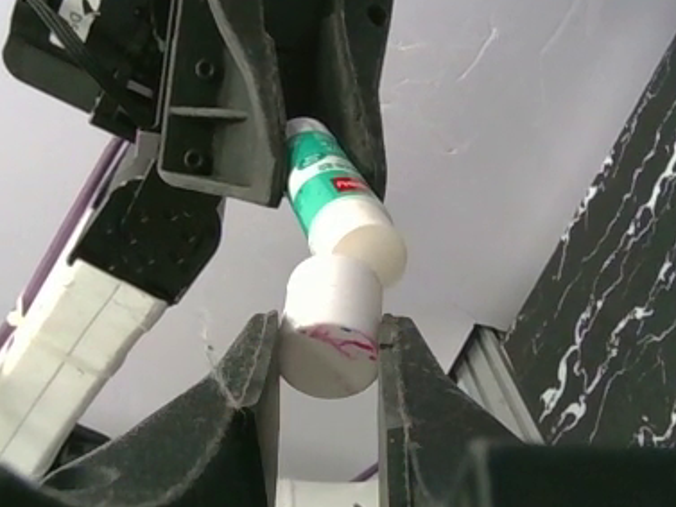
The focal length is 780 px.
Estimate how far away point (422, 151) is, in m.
0.759
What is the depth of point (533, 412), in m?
0.714
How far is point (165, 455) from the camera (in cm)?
7.9
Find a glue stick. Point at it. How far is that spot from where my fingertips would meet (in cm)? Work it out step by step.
Where the fingertips would meet: at (333, 331), depth ≈ 14.9 cm
Glue stick: at (338, 208), depth ≈ 17.0 cm
Forward = object depth - fingertip depth = 17.0 - 14.9 = 2.1 cm
Right of the fingertips ≈ 0.0 cm
Down from the fingertips ≈ -2.4 cm
Distance = √(forward² + right² + down²) = √(2.1² + 0.0² + (-2.4)²) = 3.2 cm
